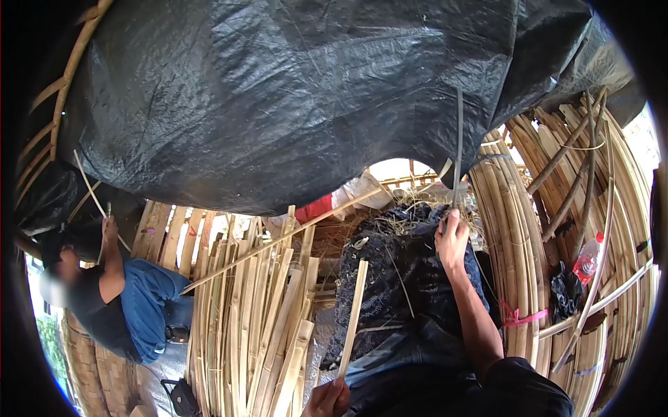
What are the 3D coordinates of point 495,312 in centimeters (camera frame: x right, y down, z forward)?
(43.3, 27.0, 43.0)

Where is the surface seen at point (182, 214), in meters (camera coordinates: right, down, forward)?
(-0.761, -0.002, 0.832)

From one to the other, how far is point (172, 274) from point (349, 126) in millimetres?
925

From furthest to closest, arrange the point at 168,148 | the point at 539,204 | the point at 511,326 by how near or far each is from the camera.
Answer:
the point at 539,204 > the point at 168,148 > the point at 511,326

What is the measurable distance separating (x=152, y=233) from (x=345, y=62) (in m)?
1.072

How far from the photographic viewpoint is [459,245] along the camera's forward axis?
39.5 centimetres

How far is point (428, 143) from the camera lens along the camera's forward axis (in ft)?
2.284

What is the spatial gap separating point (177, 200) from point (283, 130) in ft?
1.993

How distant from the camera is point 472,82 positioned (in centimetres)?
40.3

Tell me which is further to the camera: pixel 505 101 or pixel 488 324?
pixel 505 101

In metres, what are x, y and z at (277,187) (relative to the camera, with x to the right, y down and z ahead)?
(-0.211, -0.096, 0.707)

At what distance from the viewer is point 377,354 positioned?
1.367ft

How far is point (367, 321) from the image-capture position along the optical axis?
0.469 meters

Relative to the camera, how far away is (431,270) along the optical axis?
538mm

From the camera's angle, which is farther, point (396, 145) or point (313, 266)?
point (396, 145)

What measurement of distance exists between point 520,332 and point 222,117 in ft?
3.015

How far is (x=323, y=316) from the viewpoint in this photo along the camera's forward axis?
1.990ft

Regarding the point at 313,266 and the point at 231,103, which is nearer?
the point at 231,103

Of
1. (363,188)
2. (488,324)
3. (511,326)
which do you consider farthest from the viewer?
(363,188)

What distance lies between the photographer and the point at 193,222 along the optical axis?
0.921 metres

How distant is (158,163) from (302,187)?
0.544 meters

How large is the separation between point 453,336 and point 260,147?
2.223 ft

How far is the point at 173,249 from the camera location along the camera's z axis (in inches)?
29.73
